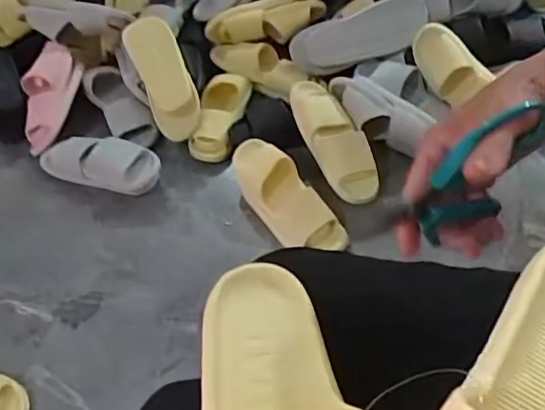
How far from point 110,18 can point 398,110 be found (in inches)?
28.80

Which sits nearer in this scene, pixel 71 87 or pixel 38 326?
pixel 38 326

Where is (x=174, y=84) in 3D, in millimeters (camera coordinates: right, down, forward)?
(-232, -283, 1244)

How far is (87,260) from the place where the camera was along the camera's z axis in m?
1.02

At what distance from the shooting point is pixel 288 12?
49.59 inches

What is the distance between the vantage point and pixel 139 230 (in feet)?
3.43

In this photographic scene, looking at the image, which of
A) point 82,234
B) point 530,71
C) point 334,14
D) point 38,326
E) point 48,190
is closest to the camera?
point 530,71

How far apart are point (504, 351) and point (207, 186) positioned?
92.3 centimetres

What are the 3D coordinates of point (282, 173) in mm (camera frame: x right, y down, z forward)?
(20, -61, 1025)

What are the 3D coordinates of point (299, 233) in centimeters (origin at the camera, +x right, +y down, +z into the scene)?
(5.4, 5.7, 104.7)

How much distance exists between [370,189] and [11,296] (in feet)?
2.32

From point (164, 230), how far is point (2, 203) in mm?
394

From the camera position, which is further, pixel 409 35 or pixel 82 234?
pixel 409 35

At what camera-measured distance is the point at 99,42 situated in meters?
1.35

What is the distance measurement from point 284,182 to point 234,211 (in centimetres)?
14.8

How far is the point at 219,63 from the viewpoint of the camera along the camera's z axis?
131.3 cm

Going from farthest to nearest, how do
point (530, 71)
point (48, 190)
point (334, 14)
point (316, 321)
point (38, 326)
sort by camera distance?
point (334, 14) > point (48, 190) > point (38, 326) > point (316, 321) > point (530, 71)

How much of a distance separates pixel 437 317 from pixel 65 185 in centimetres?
93.6

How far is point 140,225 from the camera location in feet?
3.46

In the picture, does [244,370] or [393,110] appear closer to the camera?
[244,370]

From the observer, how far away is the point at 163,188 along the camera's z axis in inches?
45.13

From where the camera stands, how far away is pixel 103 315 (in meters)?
0.95

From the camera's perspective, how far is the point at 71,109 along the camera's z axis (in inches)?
47.67
